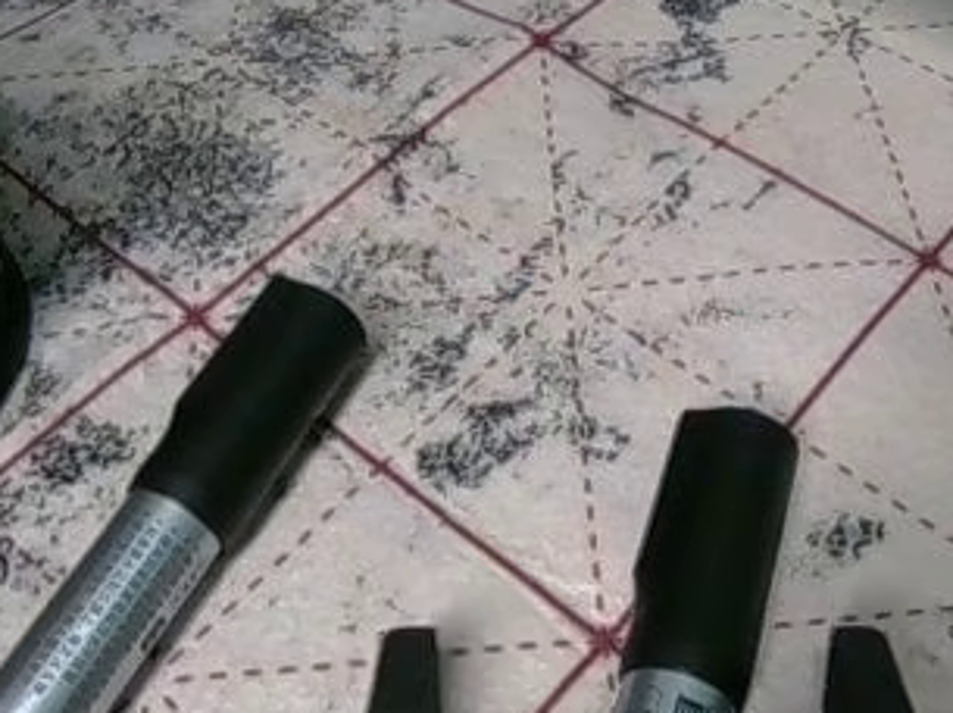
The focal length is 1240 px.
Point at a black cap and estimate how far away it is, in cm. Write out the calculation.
Pixel: (704, 564)
Edges: (645, 538), (773, 565)
Size in pixels = √((773 - 645)² + (565 - 538)²) = 131 px
Real size ≈ 2.0 cm
Distance = focal length · real size / size in pixels = 1240 · 2.0 / 131 = 18.9 cm
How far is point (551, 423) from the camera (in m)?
0.21
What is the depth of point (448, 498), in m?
0.20
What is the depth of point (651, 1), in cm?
28.9
